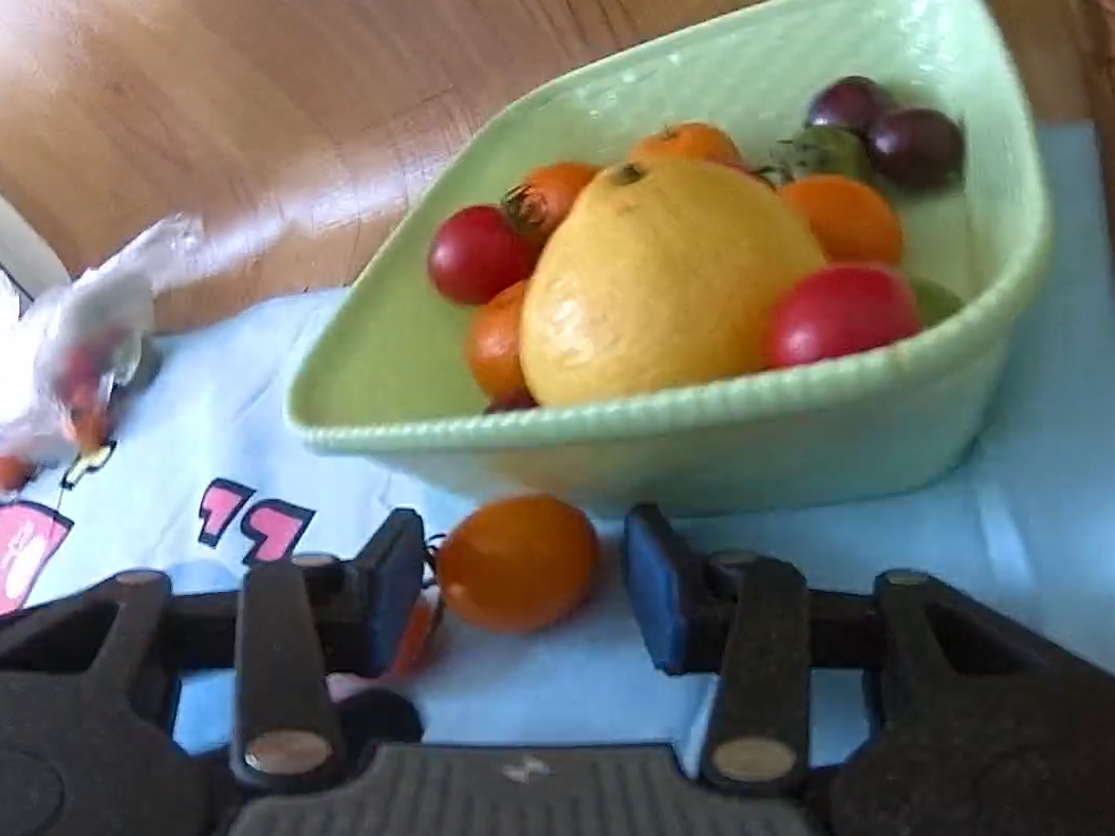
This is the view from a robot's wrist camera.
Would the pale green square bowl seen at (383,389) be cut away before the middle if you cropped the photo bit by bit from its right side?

no

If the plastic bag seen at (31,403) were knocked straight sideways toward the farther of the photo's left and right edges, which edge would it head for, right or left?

right

